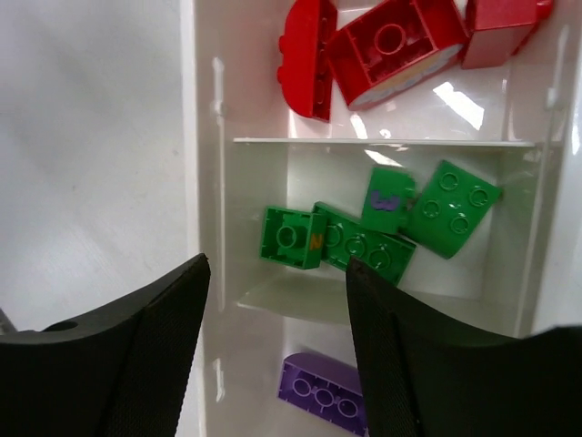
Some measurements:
Q1. Compared with the purple lego at 320,384, is the green brick at 456,200 on the right or the left in the picture?
A1. right

Q2. If you start at the purple lego at 320,384 and move toward the green brick at 456,200 in the picture, do you go down or up?
A2. up

Q3. Can you confirm whether the green brick at 456,200 is narrower than 2 inches?
A3. yes

